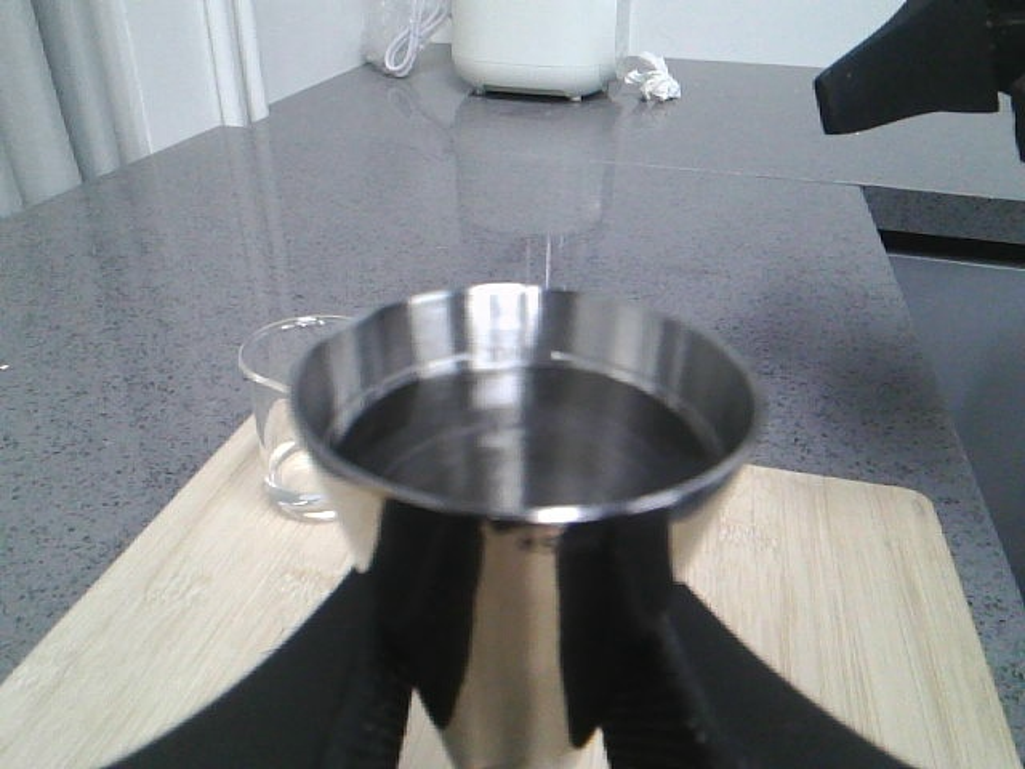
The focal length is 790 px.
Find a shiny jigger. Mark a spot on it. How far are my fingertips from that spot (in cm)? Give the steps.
Where the fingertips would meet: pixel (510, 576), depth ≈ 11.6 cm
Shiny jigger: pixel (521, 444), depth ≈ 10.1 cm
Ahead = object depth - fingertip depth = 10.1 - 11.6 = -1.5 cm
Right of the fingertips ≈ 0.1 cm
Down from the fingertips ≈ -2.1 cm
Total distance = √(ahead² + right² + down²) = √((-1.5)² + 0.1² + (-2.1)²) = 2.6 cm
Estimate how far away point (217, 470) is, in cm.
31.2
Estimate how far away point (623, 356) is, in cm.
10.0
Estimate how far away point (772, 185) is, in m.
0.707
